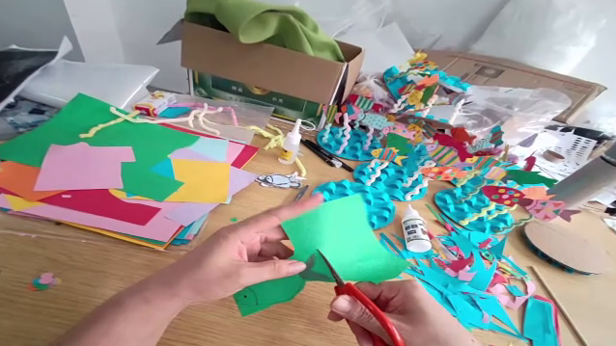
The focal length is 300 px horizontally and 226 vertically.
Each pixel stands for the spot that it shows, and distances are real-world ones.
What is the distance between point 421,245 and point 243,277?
0.975 ft

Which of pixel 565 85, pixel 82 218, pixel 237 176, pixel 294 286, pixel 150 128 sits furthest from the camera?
pixel 565 85

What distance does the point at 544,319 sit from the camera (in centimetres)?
34.9

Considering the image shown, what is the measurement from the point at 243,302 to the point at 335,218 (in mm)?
135

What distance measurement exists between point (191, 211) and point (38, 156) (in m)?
0.25

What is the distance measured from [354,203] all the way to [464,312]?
23.0cm

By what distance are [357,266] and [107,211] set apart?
1.028 feet

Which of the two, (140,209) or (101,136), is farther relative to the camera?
(101,136)

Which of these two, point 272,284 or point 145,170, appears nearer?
point 272,284

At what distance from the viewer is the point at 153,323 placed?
7.58 inches

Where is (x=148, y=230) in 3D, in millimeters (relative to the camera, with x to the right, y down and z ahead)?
(-193, 93, 351)

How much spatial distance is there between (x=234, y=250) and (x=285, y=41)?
1.768ft

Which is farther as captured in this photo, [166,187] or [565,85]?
[565,85]

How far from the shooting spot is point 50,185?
0.38 m

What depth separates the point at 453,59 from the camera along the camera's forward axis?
3.087 feet

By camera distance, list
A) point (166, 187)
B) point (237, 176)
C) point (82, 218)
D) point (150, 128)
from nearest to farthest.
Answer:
point (82, 218)
point (166, 187)
point (237, 176)
point (150, 128)

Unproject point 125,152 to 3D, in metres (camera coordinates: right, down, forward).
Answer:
(-0.280, -0.038, 0.478)

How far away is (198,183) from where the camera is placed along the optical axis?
0.45 meters

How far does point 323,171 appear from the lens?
565 mm

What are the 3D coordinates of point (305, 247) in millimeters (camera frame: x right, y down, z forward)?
(-2, 87, 254)

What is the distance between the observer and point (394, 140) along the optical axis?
0.54m

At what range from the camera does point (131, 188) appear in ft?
1.35

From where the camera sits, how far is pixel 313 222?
273 millimetres
